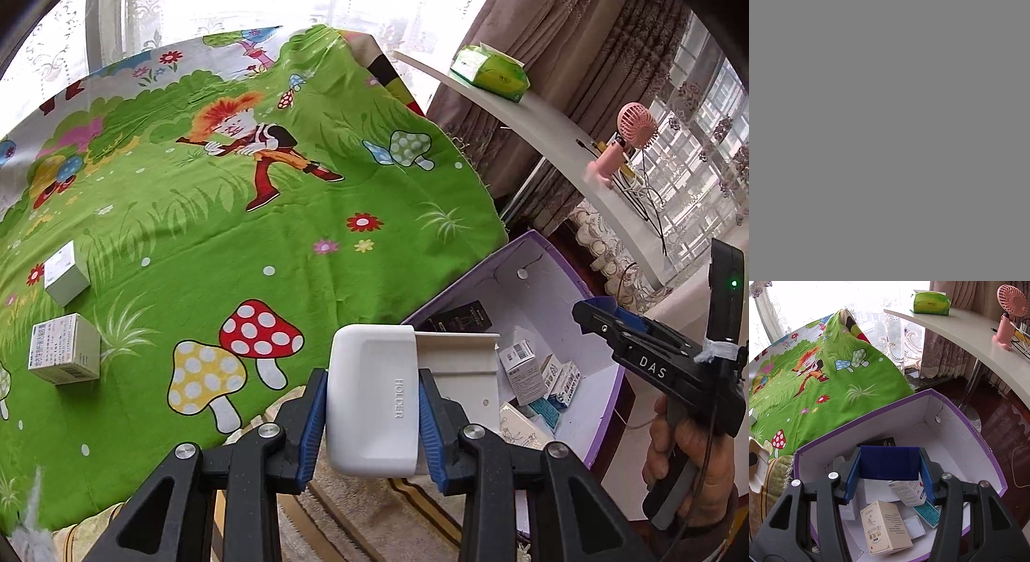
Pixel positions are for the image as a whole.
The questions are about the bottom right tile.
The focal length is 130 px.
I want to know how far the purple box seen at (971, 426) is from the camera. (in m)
The purple box seen at (971, 426) sits about 0.196m away.
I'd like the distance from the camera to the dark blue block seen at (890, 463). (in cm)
9.9cm.
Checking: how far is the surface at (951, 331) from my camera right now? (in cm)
Roughly 23.4cm from the viewpoint.
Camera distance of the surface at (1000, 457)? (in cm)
74.6cm.
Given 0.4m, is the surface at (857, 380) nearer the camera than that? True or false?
true
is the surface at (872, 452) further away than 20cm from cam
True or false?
false
